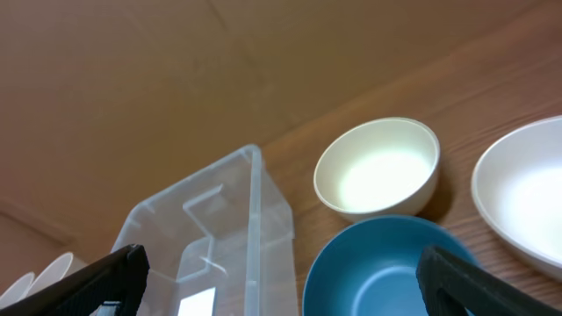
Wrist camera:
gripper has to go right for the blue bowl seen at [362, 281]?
yes

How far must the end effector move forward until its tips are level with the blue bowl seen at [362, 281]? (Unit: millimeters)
173 mm

